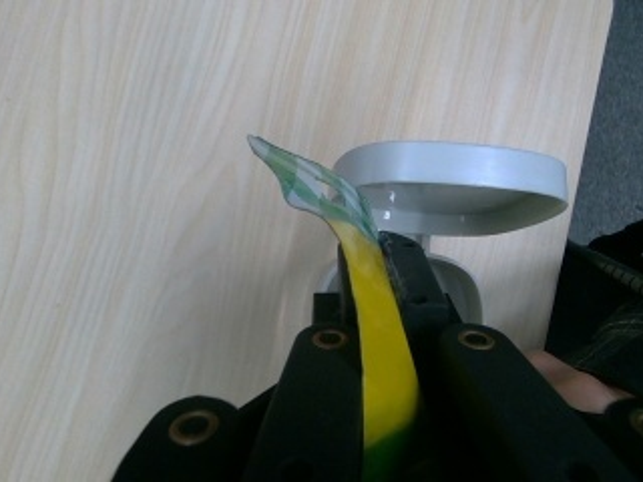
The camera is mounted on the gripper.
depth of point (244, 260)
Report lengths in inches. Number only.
11.4
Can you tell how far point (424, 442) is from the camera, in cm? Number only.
6.6
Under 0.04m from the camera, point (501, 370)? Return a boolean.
False
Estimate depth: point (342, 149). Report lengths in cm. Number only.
29.6
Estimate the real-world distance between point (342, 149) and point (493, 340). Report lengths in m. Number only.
0.239
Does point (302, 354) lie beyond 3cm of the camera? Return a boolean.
True
